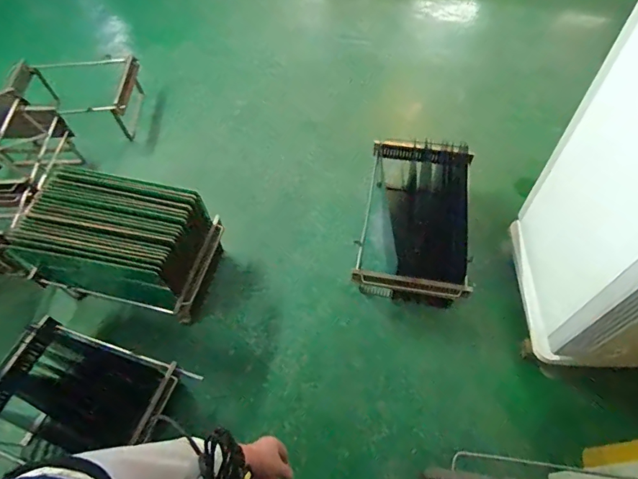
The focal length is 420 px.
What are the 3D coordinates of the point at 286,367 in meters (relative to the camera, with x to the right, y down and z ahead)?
(-0.116, 0.471, 1.524)

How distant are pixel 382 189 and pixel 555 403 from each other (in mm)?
1091

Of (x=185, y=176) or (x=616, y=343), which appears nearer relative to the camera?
(x=616, y=343)

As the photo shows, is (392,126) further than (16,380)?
Yes

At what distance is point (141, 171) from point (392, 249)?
4.741 feet

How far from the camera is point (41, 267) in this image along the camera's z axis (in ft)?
5.515

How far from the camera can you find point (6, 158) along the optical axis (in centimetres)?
216.7

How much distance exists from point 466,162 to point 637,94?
0.721 meters

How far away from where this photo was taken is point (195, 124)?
8.057ft

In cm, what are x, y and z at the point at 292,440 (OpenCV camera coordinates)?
(-9.1, 70.2, 144.4)

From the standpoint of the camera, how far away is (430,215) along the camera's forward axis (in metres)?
1.769

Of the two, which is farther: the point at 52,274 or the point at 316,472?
the point at 52,274

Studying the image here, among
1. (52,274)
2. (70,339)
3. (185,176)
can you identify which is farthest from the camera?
(185,176)

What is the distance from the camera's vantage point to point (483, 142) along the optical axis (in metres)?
2.707

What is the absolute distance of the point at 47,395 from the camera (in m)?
1.497

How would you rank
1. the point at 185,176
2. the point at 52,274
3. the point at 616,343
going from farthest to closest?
the point at 185,176, the point at 52,274, the point at 616,343

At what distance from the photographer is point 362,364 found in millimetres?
1494

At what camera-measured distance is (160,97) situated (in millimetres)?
2546

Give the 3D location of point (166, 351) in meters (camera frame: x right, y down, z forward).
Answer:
(-0.622, 0.457, 1.711)

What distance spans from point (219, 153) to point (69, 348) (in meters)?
1.252

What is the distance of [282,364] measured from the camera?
153.0 cm

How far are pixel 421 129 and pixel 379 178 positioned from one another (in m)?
0.803

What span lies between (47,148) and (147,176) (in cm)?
47.0
